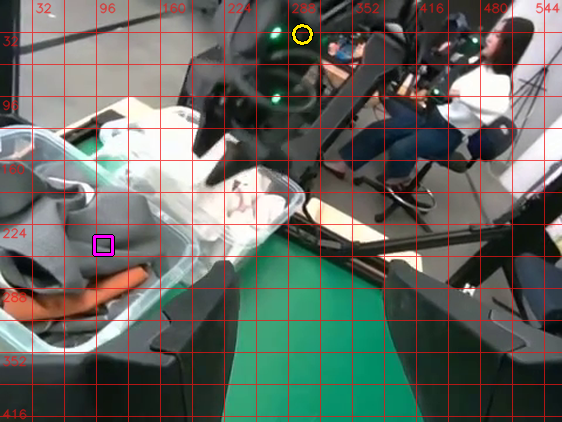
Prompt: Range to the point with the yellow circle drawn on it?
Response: 0.380 m

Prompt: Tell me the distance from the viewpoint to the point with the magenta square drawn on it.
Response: 0.345 m

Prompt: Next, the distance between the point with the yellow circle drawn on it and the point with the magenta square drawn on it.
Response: 0.281 m

